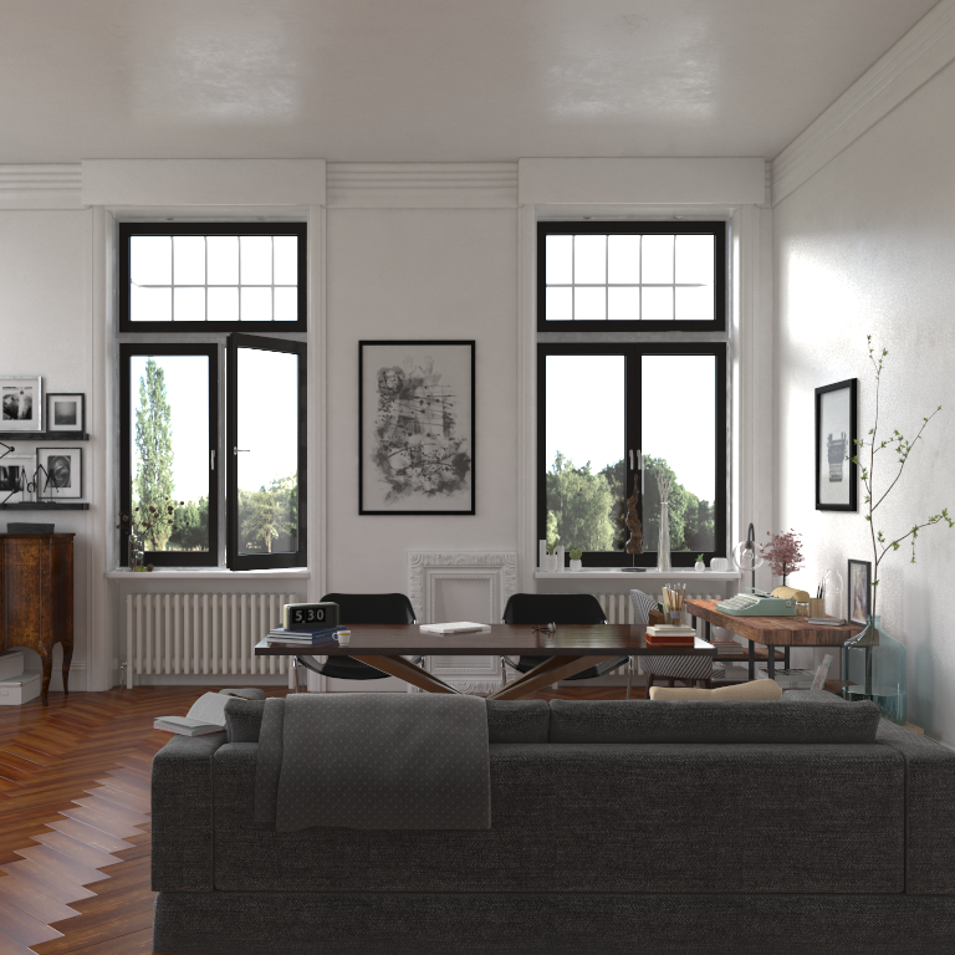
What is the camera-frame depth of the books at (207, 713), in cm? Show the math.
Edges: (166, 731), (243, 692)
Real size across the view ≈ 31.0 cm
Size in the image = √((243 - 166)² + (731 - 692)²) = 86 px
Focal length ≈ 1100 px
Distance from the camera = focal length · real size / size in the image = 1100 · 31.0 / 86 = 396.5 cm
